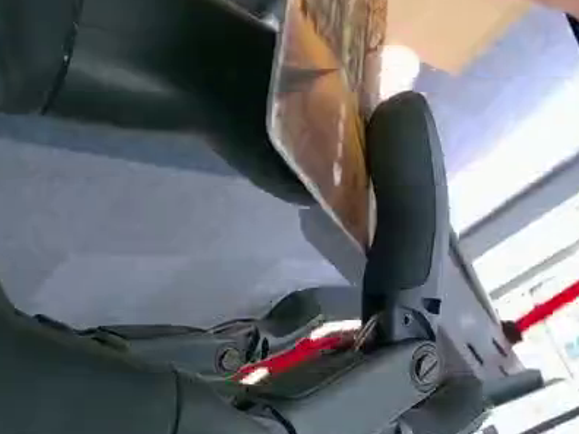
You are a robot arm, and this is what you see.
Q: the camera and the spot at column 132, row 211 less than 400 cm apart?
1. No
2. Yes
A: 2
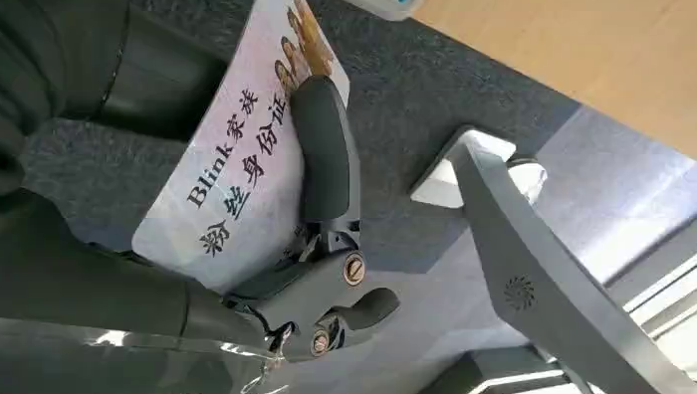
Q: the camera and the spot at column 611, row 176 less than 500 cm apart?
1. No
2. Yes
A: 2
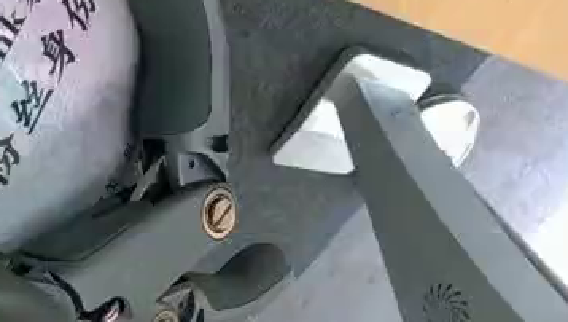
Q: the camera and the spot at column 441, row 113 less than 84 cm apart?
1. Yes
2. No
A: 2
